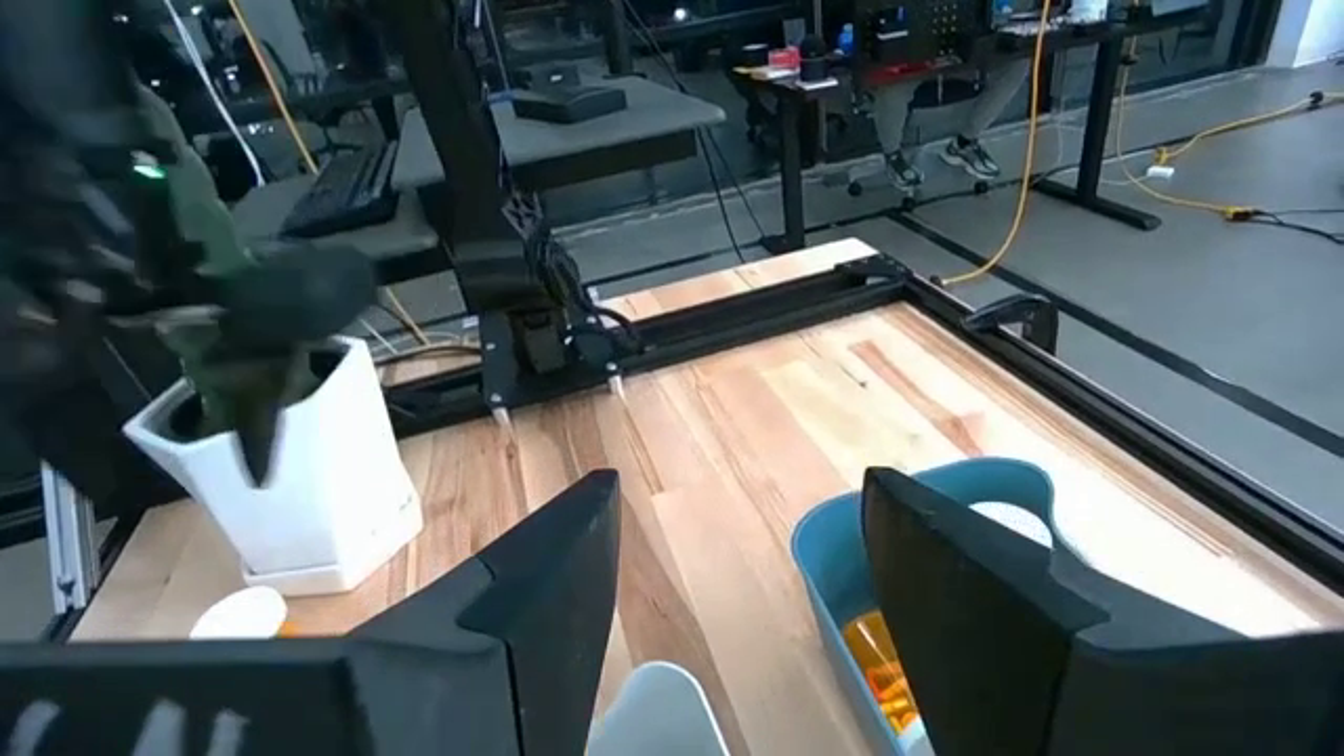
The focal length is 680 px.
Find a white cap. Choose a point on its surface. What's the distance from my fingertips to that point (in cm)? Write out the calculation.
Where the fingertips would meet: at (753, 492), depth ≈ 10.9 cm
White cap: at (248, 612), depth ≈ 36.6 cm
Forward = object depth − fingertip depth = 36.6 − 10.9 = 25.7 cm
Right of the fingertips ≈ -24.9 cm
Down from the fingertips ≈ 11.0 cm
Distance = √(forward² + right² + down²) = √(25.7² + (-24.9)² + 11.0²) = 37.4 cm
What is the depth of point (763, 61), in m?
2.647
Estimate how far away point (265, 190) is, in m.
1.151
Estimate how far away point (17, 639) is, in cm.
46.6
